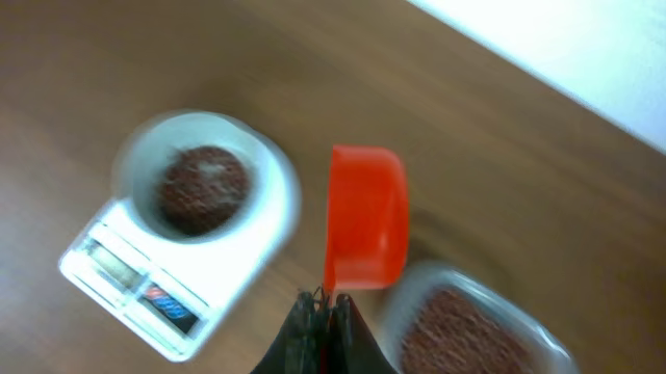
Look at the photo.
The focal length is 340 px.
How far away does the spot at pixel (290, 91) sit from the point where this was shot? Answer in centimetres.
41.8
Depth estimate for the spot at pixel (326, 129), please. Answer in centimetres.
40.9
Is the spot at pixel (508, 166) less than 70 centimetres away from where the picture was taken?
Yes
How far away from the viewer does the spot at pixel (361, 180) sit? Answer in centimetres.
9.7
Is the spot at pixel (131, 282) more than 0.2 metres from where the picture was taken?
Yes
